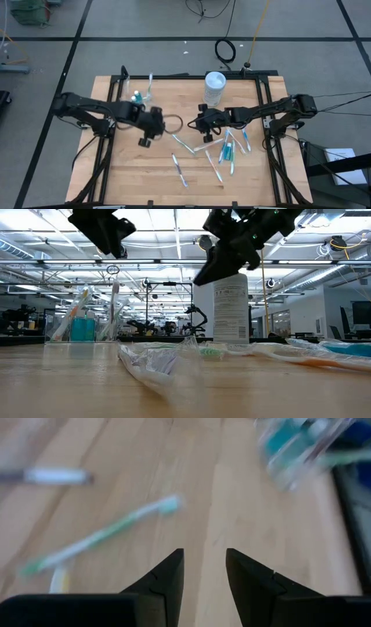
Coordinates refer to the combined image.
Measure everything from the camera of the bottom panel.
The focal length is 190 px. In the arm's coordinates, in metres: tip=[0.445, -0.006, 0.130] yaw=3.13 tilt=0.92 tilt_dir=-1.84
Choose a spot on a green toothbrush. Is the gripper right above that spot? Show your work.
Green toothbrush: at (104, 534)
Going straight down, the gripper lands at: (161, 591)
Error right in the image ≈ -0.073 m
Error up in the image ≈ 0.059 m
Image right, in the arm's axes = (cos(yaw), sin(yaw)) = (cos(3.13), sin(3.13)) = (-1.000, 0.012)
Image up, in the arm's axes = (-sin(yaw), cos(yaw)) = (-0.012, -1.000)
Move = error right × image right + error up × image up = -0.073 × (-1.000, 0.012) + 0.059 × (-0.012, -1.000) = (0.072, -0.060) m
New position = tip + move = (0.445, -0.006) + (0.072, -0.060) = (0.517, -0.066) m
Distance to move = √(0.072² + (-0.060)²) = 0.094 m
Lined up (within 0.02 m)? 0.094 ≥ 0.02, so no
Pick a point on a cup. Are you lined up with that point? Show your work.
Cup: at (301, 441)
Going straight down, the gripper lands at: (161, 591)
Error right in the image ≈ 0.225 m
Error up in the image ≈ 0.262 m
Image right, in the arm's axes = (cos(yaw), sin(yaw)) = (cos(3.13), sin(3.13)) = (-1.000, 0.012)
Image up, in the arm's axes = (-sin(yaw), cos(yaw)) = (-0.012, -1.000)
Move = error right × image right + error up × image up = 0.225 × (-1.000, 0.012) + 0.262 × (-0.012, -1.000) = (-0.228, -0.259) m
New position = tip + move = (0.445, -0.006) + (-0.228, -0.259) = (0.217, -0.265) m
Distance to move = √((-0.228)² + (-0.259)²) = 0.345 m
Lined up (within 0.02 m)? 0.345 ≥ 0.02, so no
